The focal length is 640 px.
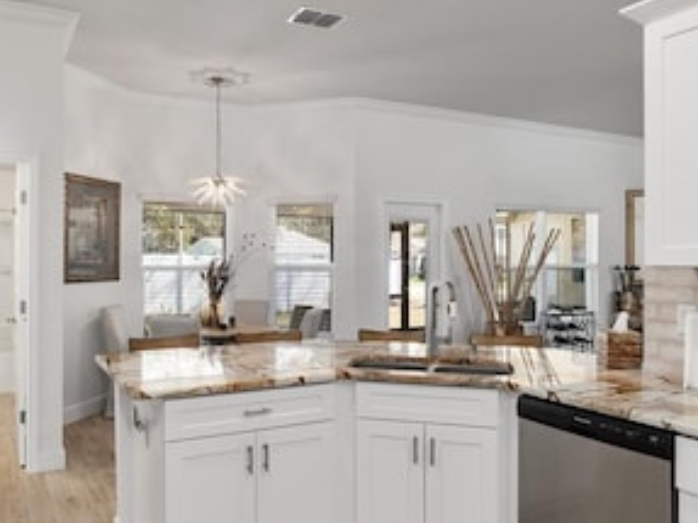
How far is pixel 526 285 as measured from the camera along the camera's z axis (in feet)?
25.1

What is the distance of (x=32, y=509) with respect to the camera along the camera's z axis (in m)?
3.49

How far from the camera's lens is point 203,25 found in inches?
171

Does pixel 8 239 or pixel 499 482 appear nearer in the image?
pixel 499 482

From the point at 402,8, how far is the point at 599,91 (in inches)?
118

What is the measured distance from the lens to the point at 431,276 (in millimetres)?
7186

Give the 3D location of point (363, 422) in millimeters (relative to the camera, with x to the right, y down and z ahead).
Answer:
(53, 715, 2875)

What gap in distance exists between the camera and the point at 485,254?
7.51m

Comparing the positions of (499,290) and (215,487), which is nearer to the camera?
(215,487)

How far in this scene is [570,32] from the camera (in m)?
4.74

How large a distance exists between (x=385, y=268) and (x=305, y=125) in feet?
5.69

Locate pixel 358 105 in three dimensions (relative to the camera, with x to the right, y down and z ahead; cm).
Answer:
(7, -162, 663)

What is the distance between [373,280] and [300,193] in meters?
1.20

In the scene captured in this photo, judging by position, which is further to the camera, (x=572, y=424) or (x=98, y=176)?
(x=98, y=176)

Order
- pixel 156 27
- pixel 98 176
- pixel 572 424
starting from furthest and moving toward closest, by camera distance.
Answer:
pixel 98 176 > pixel 156 27 > pixel 572 424

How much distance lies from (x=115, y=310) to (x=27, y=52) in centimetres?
229

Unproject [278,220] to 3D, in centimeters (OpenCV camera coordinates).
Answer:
(-79, -45, 685)

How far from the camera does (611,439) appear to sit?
2270 mm

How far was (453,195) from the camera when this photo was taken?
7.30m

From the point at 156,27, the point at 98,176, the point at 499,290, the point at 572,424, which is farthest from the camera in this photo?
the point at 499,290

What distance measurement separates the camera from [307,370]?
9.43 ft

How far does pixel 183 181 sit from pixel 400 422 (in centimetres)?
435

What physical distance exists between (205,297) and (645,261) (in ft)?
15.9
